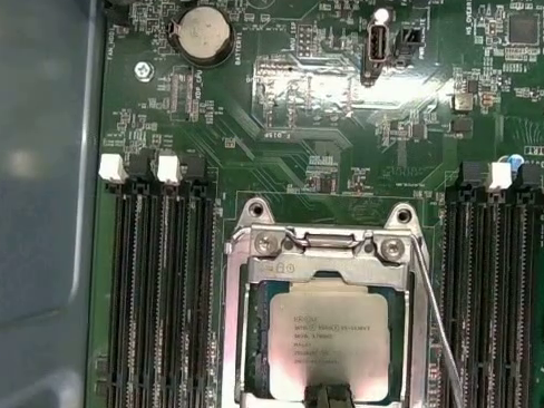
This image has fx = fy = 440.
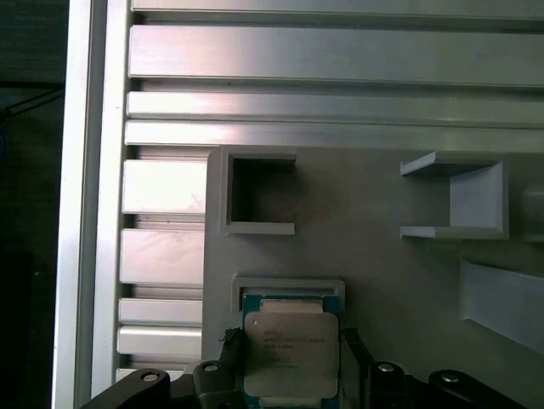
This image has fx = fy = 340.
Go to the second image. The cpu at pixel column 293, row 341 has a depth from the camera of 15.0cm.
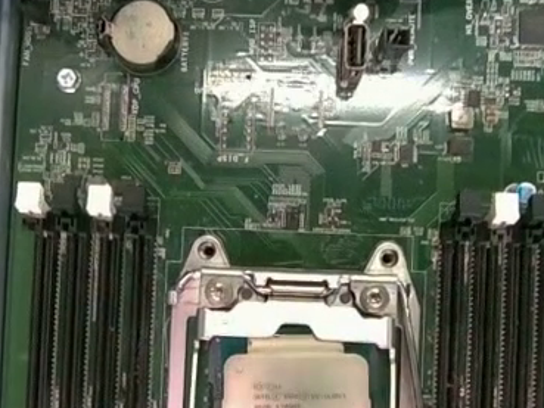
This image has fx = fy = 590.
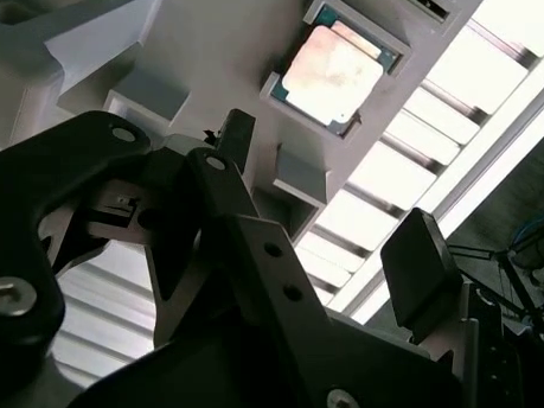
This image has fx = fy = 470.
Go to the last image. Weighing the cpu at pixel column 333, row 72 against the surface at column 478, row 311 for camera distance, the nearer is the surface at column 478, row 311.
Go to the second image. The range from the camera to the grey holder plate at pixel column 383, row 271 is 18.4cm.
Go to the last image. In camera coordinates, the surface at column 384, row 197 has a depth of 30.7cm.
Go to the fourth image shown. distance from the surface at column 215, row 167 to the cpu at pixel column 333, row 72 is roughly 15.4cm
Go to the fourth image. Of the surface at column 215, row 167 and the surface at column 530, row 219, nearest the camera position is the surface at column 215, row 167.
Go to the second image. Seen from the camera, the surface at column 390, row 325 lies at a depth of 18.3cm.
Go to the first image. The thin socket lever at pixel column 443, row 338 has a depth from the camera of 15.8cm.
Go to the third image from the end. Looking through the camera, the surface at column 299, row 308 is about 15.5cm away.
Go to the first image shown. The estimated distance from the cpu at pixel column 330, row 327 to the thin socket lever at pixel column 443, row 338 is 4.3cm.
